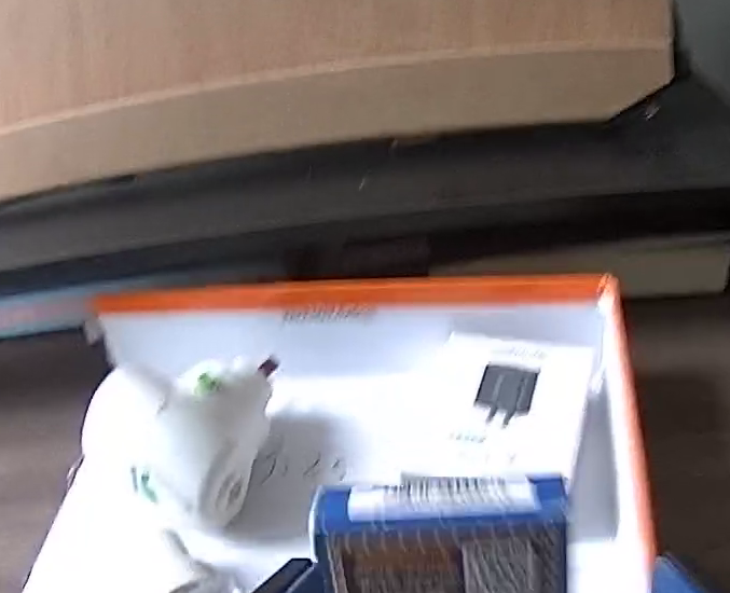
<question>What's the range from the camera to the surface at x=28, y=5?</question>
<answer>35.6cm</answer>
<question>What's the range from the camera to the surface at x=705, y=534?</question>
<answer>25.2cm</answer>
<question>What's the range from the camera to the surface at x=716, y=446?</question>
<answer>28.4cm</answer>
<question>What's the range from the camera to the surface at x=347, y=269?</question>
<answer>34.8cm</answer>
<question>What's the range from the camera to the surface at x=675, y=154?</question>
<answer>32.8cm</answer>
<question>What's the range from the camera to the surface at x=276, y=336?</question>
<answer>33.8cm</answer>
